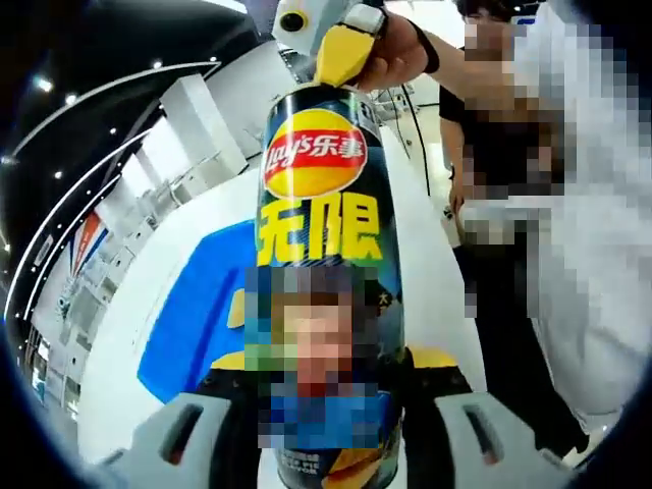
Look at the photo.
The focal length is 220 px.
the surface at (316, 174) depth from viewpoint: 7.4 centimeters
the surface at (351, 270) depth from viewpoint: 7.0 centimeters
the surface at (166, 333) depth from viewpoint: 18.4 centimeters
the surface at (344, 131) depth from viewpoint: 7.8 centimeters
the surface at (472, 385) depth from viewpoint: 11.4 centimeters
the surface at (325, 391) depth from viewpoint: 5.9 centimeters
